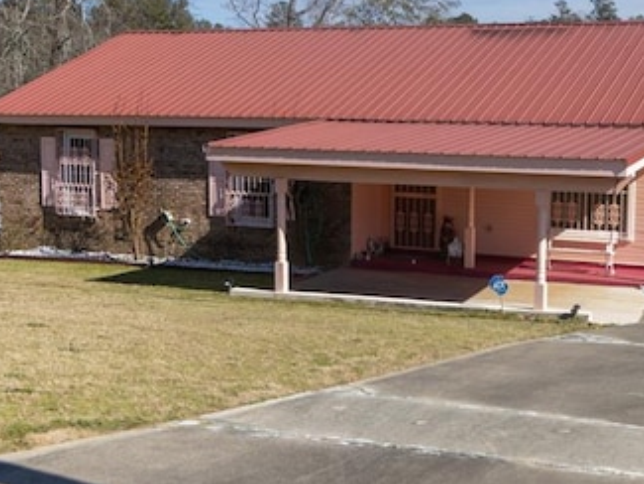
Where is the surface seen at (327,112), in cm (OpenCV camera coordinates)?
(12, -248, 1960)

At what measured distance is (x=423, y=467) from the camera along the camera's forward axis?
269 inches

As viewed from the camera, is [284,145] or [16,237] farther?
[16,237]

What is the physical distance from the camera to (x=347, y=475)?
6.67m

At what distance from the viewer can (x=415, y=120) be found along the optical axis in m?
18.7

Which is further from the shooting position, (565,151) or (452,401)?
(565,151)

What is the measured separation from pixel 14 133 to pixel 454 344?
13.9 metres

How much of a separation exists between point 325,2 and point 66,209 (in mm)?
26082

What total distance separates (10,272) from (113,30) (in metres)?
17.5

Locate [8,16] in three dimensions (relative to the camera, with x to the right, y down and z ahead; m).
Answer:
(-9.59, -6.96, 32.71)

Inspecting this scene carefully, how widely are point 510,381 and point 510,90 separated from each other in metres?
10.1

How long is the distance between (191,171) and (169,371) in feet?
36.7

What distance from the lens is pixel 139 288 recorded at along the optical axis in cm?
1812

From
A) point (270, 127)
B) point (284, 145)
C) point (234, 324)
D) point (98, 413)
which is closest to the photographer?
point (98, 413)

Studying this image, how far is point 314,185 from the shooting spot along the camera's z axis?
63.5ft

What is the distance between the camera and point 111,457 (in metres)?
7.19

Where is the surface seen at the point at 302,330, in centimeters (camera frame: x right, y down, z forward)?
(-24, 110, 1301)

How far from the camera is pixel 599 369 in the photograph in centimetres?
1044

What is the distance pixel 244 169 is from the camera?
1701 cm

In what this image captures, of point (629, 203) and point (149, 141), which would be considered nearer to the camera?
point (629, 203)

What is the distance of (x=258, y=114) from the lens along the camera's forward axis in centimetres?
1995

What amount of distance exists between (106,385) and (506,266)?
10.4 metres

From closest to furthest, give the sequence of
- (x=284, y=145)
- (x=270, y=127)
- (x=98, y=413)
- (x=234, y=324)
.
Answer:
(x=98, y=413) < (x=234, y=324) < (x=284, y=145) < (x=270, y=127)
